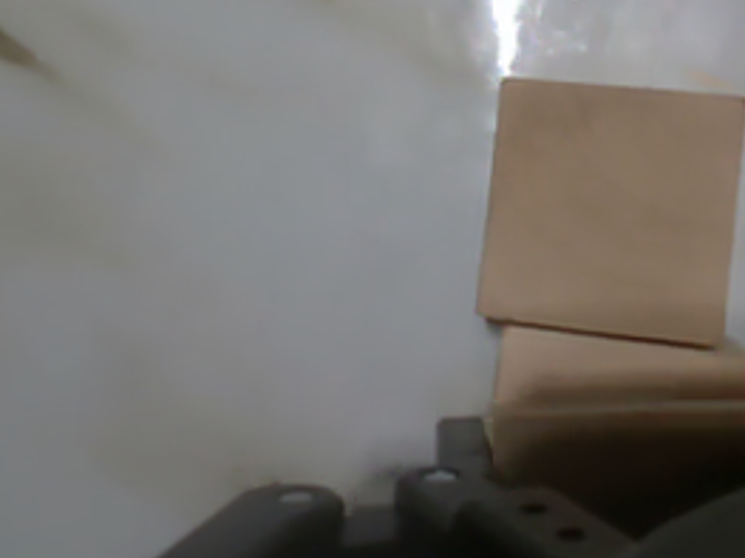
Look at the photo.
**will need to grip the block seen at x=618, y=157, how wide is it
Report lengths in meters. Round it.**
About 0.05 meters, judging by the image.

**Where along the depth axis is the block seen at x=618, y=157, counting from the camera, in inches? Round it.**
I'd estimate 10 inches.

